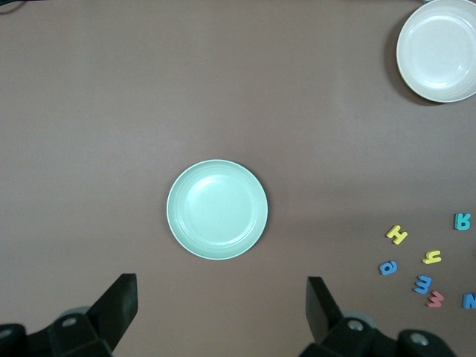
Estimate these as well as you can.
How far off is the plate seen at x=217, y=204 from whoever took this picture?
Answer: Roughly 0.589 meters from the viewpoint.
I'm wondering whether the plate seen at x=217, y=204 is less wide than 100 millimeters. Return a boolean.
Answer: False
